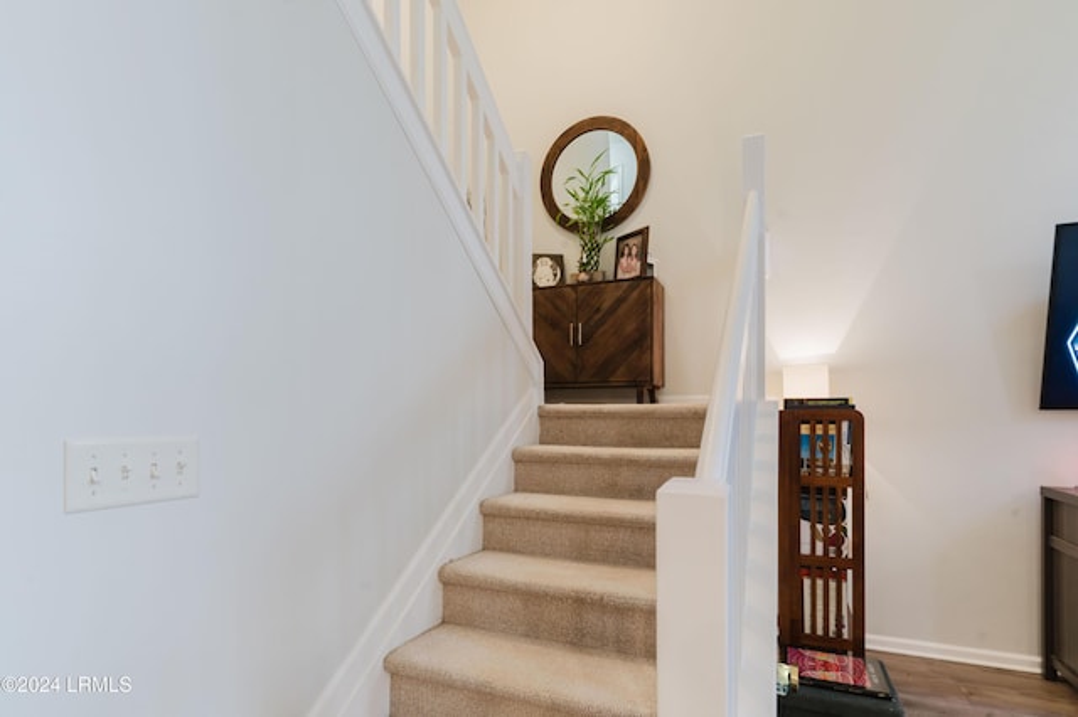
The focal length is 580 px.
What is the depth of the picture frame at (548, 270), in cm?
371.6
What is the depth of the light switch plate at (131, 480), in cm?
106.8
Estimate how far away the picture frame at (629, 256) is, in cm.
343.0
